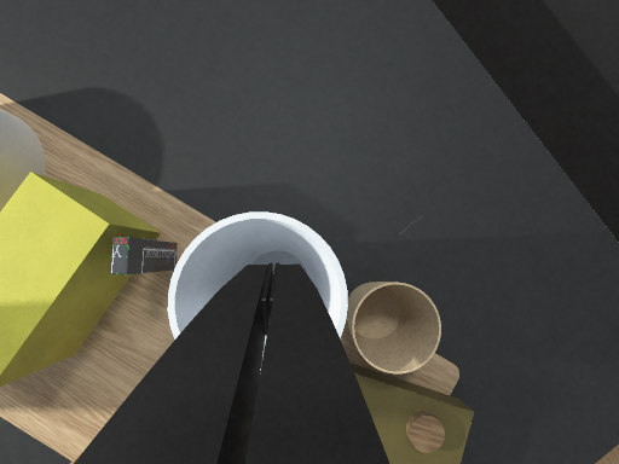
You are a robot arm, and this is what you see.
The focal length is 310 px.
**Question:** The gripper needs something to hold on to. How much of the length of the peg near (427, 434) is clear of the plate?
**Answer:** About 6 mm.

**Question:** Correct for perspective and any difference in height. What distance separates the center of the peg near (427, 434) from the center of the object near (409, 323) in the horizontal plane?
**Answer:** About 82 mm.

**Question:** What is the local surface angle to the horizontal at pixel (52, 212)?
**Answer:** About 0°.

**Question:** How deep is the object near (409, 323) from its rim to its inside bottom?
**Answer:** About 57 mm.

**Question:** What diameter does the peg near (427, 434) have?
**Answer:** About 24 mm.

